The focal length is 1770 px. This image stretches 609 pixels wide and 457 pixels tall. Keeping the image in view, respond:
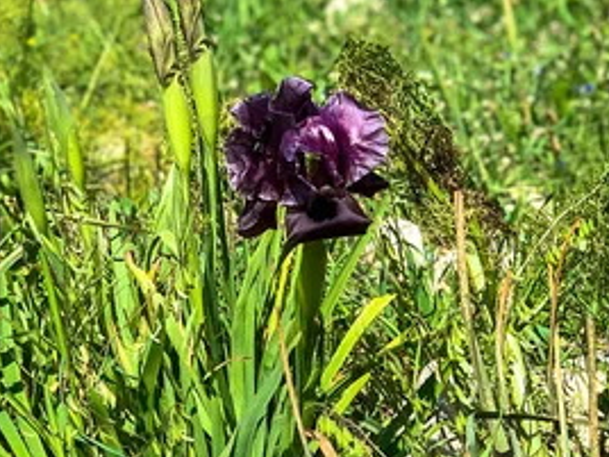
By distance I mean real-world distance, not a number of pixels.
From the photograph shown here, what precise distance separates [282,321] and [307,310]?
94mm

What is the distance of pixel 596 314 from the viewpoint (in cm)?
239

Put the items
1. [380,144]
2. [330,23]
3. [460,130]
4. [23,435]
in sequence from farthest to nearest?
[330,23], [460,130], [23,435], [380,144]

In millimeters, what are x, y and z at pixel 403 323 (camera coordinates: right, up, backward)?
(135, -131, -2440)

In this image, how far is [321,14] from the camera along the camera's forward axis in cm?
417

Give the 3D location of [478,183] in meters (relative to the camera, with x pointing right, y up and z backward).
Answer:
(0.29, 0.08, -3.01)

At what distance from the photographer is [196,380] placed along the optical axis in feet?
6.94

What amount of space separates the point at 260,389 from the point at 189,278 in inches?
7.3

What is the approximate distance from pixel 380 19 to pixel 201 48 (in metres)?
1.93

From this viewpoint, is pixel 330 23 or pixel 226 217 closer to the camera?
pixel 226 217

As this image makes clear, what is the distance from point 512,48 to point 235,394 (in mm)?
1769

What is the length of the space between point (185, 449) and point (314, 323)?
0.73ft

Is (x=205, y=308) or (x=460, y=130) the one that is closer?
(x=205, y=308)

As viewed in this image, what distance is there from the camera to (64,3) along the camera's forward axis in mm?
3968

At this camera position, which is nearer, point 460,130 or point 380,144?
point 380,144

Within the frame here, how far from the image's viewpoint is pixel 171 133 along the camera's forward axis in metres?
2.02

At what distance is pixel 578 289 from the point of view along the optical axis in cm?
229

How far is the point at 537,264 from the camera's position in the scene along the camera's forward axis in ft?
7.71

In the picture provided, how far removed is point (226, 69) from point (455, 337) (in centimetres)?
154

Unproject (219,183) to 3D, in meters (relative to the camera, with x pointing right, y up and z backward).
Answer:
(-0.10, 0.05, -2.08)

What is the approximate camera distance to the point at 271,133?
1967 mm

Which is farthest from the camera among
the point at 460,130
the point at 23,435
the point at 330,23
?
the point at 330,23

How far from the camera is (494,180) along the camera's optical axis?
3.21 meters
